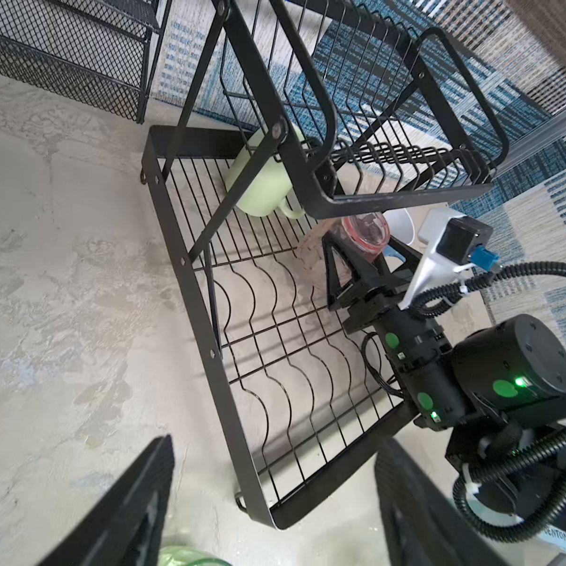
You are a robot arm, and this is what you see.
Straight-line range from the fingertips to the dish rack seen at 190,274: 255 mm.
